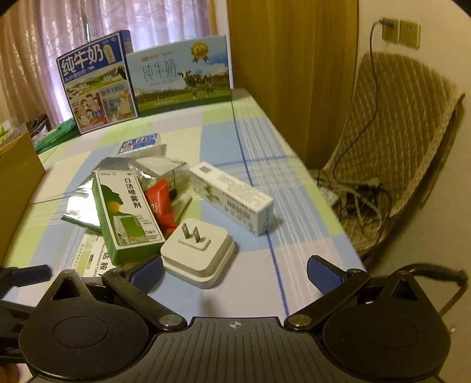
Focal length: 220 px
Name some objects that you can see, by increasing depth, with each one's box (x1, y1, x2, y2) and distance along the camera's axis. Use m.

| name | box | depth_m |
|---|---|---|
| green and white box | [92, 170, 165, 265] | 0.201 |
| white power adapter | [161, 218, 235, 289] | 0.204 |
| green and white box | [190, 162, 274, 236] | 0.227 |
| red plastic packet | [144, 178, 177, 236] | 0.256 |
| chair | [323, 52, 463, 255] | 0.435 |
| blue milk carton box | [57, 30, 137, 134] | 0.454 |
| blue milk carton box | [127, 36, 231, 116] | 0.512 |
| green plastic bag | [34, 118, 79, 154] | 0.538 |

